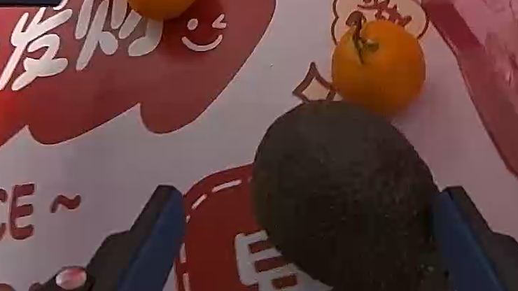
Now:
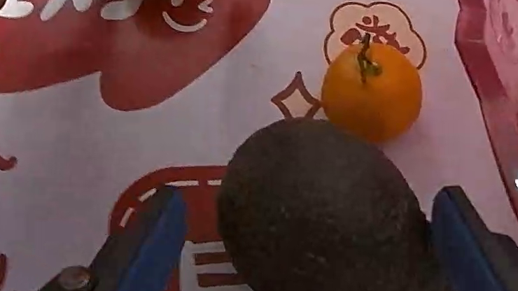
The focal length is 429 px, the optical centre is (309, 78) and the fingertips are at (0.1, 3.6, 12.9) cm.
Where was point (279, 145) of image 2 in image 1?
[286, 136]
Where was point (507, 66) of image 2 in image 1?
[489, 17]
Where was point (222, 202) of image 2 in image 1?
[256, 195]
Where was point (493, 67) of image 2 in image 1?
[465, 24]
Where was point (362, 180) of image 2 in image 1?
[365, 149]
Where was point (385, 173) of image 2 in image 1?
[390, 145]
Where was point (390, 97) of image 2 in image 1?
[391, 70]
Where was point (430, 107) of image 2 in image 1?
[437, 70]
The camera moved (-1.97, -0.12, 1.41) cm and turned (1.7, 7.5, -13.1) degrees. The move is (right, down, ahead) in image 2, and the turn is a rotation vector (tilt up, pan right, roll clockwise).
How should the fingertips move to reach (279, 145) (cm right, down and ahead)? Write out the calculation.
Same point in image 1: (286, 136)
Lens distortion: small
Corrected for the turn = (286, 136) rotated by (-1.7, -7.5, 13.1) degrees = (215, 137)
Shift in x = 215 − 279 = -64 px
Pixels from centre = 215 − 309 = -94 px
Depth = (focal length × move right − pixels from centre × move ahead) / shift = (429 × (-1.97) − (-94) × 1.41) / (-64) = (-845.13 − (-132.54)) / (-64) = -712.59 / (-64) = 11.1 cm
Right of the camera = (x − centre x) × depth / focal length = (279 − 309) × 11.1 / 429 = -0.8 cm
Down from the camera = (y − centre y) × depth / focal length = (145 − 78) × 11.1 / 429 = 1.7 cm
Offset = (right, down, depth) − fingertips = (-0.8, 1.7, 11.1) − (0.1, 3.6, 12.9) = (-0.9, -1.9, -1.8) cm
Between the fingers? no
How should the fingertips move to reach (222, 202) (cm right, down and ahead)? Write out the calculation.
Same point in image 1: (256, 195)
Lens distortion: small
Corrected for the turn = (256, 195) rotated by (-1.7, -7.5, 13.1) degrees = (170, 190)
Shift in x = 170 − 222 = -52 px
Pixels from centre = 170 − 309 = -139 px
Depth = (focal length × move right − pixels from centre × move ahead) / shift = (429 × (-1.97) − (-139) × 1.41) / (-52) = (-845.13 − (-195.99)) / (-52) = -649.14 / (-52) = 12.5 cm
Right of the camera ≈ -2.7 cm
Down from the camera ≈ 3.8 cm
Offset = (right, down, depth) − fingertips = (-2.7, 3.8, 12.5) − (0.1, 3.6, 12.9) = (-2.8, 0.2, -0.4) cm
Between the fingers? maybe
